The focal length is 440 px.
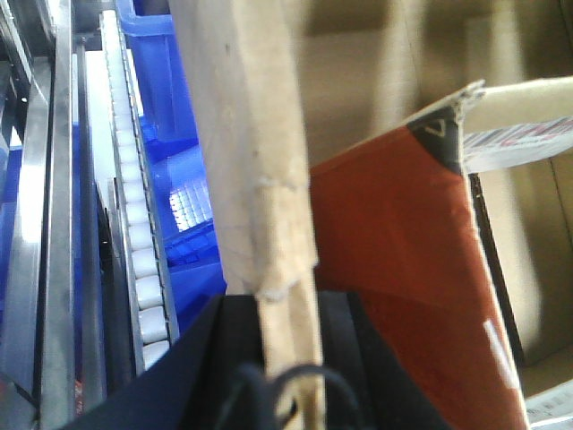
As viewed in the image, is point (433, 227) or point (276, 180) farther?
point (433, 227)

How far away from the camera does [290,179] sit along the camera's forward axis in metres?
0.087

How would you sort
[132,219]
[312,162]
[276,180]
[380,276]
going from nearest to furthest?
[276,180] < [380,276] < [312,162] < [132,219]

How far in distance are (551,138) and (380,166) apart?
0.112 m

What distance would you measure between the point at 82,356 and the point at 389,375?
41.2 centimetres

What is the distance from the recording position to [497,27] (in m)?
0.333

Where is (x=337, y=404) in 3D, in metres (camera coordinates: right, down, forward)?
(0.010, 0.035, 0.075)

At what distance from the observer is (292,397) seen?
80 mm

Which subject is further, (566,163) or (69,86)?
(69,86)

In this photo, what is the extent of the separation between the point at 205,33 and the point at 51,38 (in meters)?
0.602

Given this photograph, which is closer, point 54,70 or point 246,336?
point 246,336

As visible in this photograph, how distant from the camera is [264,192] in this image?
0.284ft

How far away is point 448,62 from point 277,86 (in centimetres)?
27.4

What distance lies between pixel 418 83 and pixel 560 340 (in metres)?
0.207

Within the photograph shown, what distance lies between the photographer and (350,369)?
0.080 meters

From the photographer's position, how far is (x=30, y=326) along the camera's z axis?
37.2 cm

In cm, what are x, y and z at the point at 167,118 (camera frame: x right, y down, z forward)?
(-16.9, -12.1, 69.3)

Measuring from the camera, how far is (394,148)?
140 mm

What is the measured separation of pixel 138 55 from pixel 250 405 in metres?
0.562

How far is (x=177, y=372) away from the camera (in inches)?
2.98

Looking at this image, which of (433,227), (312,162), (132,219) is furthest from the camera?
(132,219)

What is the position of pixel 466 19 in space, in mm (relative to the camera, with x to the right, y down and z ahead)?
(140, -129, 327)

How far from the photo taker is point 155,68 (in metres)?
0.585
